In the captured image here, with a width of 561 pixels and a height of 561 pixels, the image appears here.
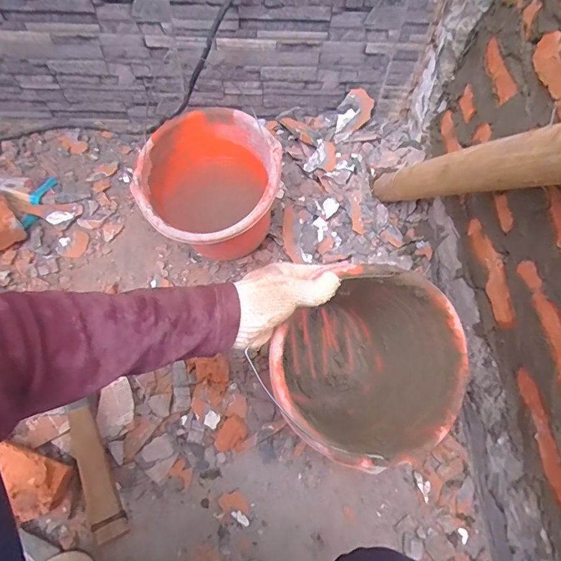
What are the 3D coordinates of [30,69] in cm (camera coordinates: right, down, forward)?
(-48.5, -40.9, 82.4)

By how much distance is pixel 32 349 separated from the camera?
309 millimetres

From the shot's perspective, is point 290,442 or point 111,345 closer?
point 111,345

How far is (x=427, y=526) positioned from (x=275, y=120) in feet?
2.578

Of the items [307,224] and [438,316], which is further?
[307,224]

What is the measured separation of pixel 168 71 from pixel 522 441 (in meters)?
0.863

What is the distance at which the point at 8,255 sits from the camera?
77.1 centimetres

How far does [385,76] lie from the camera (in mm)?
833

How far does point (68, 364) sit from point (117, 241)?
0.496m

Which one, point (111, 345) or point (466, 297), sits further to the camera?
point (466, 297)

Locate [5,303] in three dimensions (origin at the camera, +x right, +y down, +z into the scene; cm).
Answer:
(-19.8, 1.6, 30.6)

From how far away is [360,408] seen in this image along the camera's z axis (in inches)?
23.45

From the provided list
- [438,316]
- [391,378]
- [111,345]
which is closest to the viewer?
[111,345]

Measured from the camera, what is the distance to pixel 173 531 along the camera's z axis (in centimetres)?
57.4

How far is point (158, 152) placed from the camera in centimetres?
72.0

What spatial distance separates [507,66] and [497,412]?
1.570 ft

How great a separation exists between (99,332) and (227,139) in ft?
1.635

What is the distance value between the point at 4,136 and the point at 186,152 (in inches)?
19.24

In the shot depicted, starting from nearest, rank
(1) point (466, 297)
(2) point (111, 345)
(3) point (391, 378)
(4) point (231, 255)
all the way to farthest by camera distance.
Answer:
(2) point (111, 345) → (3) point (391, 378) → (1) point (466, 297) → (4) point (231, 255)

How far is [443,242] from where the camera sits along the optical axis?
2.448 feet

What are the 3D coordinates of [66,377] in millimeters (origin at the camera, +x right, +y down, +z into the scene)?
(-168, 77, 333)

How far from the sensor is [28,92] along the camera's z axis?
34.30 inches

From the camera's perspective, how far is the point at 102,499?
58.8 centimetres
